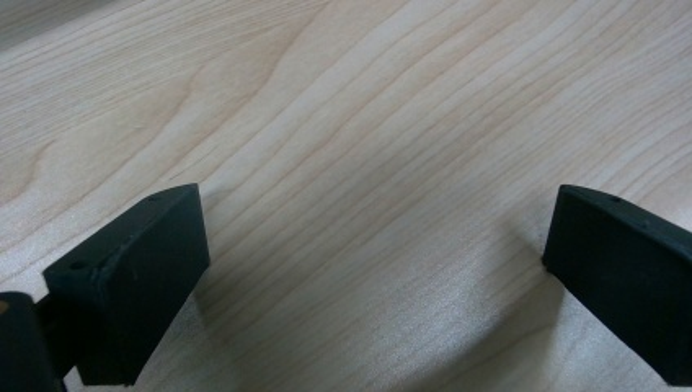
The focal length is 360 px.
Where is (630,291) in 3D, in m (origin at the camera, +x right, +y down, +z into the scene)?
(0.054, 0.018, 0.067)

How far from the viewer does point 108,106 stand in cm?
12.4

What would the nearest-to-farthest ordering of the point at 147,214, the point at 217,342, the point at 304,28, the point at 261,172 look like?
the point at 147,214 < the point at 217,342 < the point at 261,172 < the point at 304,28

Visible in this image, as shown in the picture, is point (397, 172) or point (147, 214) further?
point (397, 172)

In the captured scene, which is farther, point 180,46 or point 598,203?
point 180,46

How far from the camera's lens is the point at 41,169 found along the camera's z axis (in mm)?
113

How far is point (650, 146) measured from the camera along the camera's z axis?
0.389 ft

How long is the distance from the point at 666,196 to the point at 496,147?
0.176 feet

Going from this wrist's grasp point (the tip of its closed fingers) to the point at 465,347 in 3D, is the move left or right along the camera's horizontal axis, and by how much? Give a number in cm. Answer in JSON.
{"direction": "right", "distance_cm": 2.2}

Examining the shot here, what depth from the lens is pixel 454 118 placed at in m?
0.122

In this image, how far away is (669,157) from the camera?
0.383 ft

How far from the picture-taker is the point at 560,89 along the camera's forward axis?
0.423 feet

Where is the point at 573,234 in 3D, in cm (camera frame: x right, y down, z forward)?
(5.2, 0.9, 8.0)

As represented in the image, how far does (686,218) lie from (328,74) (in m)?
0.124

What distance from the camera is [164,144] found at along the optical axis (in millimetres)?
117

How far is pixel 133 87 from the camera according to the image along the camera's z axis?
5.04 inches

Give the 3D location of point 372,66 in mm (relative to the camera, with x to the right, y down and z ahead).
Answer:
(10, -49, 133)

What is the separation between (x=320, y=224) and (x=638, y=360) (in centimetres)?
9.1

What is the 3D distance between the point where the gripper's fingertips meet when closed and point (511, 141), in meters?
0.053

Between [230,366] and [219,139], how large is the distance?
0.070 m

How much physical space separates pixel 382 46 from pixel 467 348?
0.109 metres

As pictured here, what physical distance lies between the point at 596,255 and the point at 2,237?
157mm

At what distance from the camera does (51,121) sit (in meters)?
0.121

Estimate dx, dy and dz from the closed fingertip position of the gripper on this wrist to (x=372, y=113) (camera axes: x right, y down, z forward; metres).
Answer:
(0.000, -0.036, 0.009)

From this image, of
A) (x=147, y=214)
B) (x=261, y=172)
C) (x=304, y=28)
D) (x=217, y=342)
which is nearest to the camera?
(x=147, y=214)

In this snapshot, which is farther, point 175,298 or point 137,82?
point 137,82

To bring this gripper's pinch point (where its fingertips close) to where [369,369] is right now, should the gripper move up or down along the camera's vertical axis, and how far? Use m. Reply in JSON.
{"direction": "down", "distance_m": 0.036}
